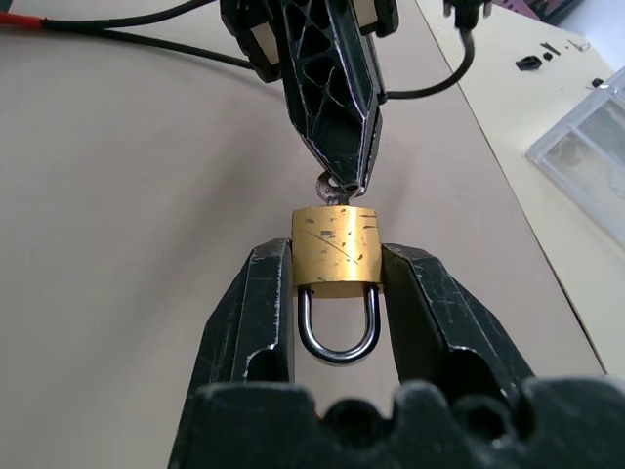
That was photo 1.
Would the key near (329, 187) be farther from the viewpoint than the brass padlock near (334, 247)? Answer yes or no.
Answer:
Yes
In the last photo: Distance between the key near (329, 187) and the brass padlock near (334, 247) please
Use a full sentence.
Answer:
Measured point to point, the key near (329, 187) and the brass padlock near (334, 247) are 1.2 in apart.
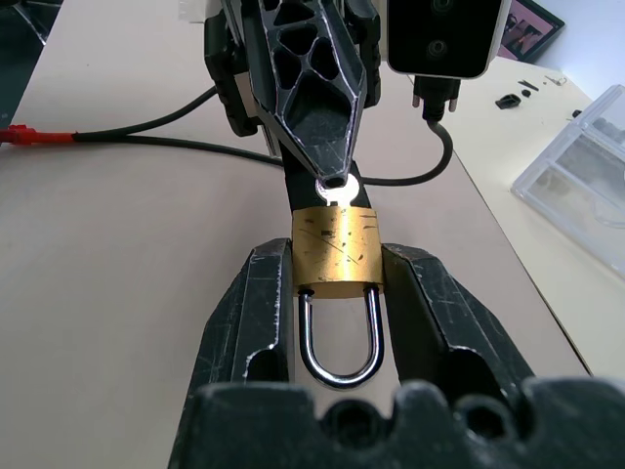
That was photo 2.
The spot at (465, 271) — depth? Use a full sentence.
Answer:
The camera depth at the spot at (465, 271) is 11.4 in.
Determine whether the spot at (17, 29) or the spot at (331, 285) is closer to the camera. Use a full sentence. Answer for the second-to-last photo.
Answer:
Between the spot at (331, 285) and the spot at (17, 29), the nearer to the camera turns out to be the spot at (331, 285).
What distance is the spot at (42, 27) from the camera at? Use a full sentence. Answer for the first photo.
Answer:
The z-distance from the camera to the spot at (42, 27) is 9.5 in.
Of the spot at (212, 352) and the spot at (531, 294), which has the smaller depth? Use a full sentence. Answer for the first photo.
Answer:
From the camera's viewpoint, the closer of the spot at (212, 352) and the spot at (531, 294) is the spot at (212, 352).
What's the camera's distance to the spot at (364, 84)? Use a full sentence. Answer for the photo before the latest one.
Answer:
Relative to the camera, the spot at (364, 84) sits at a depth of 4.6 in.
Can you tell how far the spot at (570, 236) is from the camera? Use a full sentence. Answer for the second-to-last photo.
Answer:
The range from the camera to the spot at (570, 236) is 12.6 in.
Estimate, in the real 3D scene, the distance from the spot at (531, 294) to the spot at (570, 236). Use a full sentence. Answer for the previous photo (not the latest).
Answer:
Between the spot at (531, 294) and the spot at (570, 236), the distance is 3.7 in.
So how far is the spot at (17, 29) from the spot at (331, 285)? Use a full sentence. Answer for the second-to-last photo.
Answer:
The vector from the spot at (17, 29) to the spot at (331, 285) has a length of 10.8 in.
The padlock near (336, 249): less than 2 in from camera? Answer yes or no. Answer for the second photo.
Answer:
No
